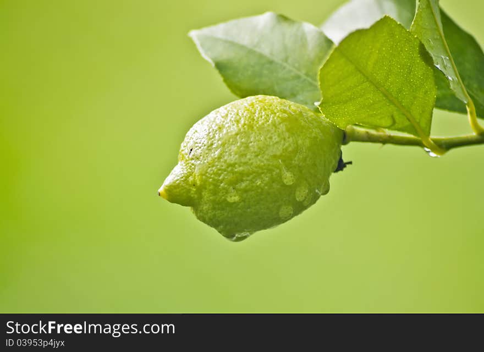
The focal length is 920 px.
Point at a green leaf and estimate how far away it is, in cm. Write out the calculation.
Location: (267, 56)
Opposite edges: (190, 36), (319, 67)
Apparent span = √((319 − 190)² + (67 − 36)²) = 133 px
Actual span ≈ 6.7 cm
Depth = focal length × actual span ÷ apparent span = 920 × 6.7 ÷ 133 = 46.3 cm
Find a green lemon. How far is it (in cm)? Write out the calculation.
Location: (254, 164)
Opposite edges: (163, 197), (341, 133)
Apparent span = √((341 − 163)² + (197 − 133)²) = 189 px
Actual span ≈ 8.0 cm
Depth = focal length × actual span ÷ apparent span = 920 × 8.0 ÷ 189 = 38.9 cm
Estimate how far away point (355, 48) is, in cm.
37.7
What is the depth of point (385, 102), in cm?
39.8
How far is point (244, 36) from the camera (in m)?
0.481
